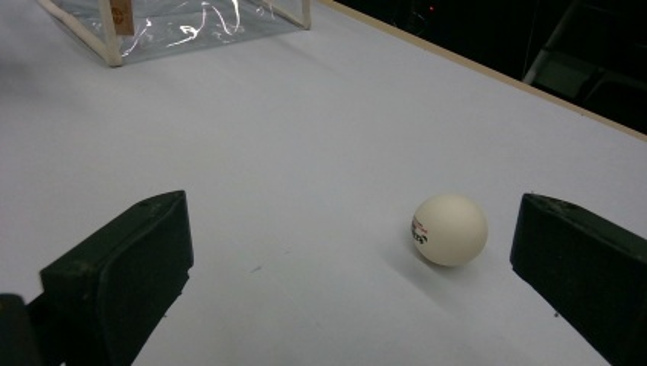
Test: the white ball width greater than 9 cm? (Y/N)
Answer: N
How far away does the white ball sit from the point where this was shot?
Answer: About 16.9 cm from the camera.
